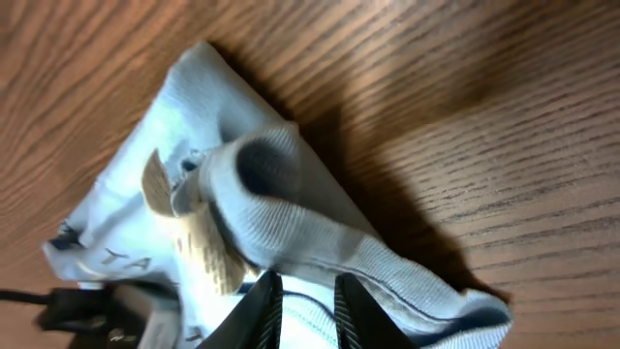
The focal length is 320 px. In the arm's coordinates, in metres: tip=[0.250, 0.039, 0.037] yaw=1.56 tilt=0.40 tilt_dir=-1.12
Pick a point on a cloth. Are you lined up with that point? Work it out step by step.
Cloth: pixel (216, 121)
Going straight down, the gripper lands at: (347, 197)
Error right in the picture ≈ -0.046 m
Error up in the picture ≈ 0.034 m
Picture right, in the arm's axes = (cos(yaw), sin(yaw)) = (cos(1.56), sin(1.56)) = (0.011, 1.000)
Picture up, in the arm's axes = (-sin(yaw), cos(yaw)) = (-1.000, 0.011)
Move = error right × picture right + error up × picture up = -0.046 × (0.011, 1.000) + 0.034 × (-1.000, 0.011) = (-0.035, -0.046) m
Target = tip + move = (0.250, 0.039) + (-0.035, -0.046) = (0.215, -0.007) m
Length of the move = √((-0.035)² + (-0.046)²) = 0.058 m
Lined up (within 0.02 m)? 0.058 ≥ 0.02, so no
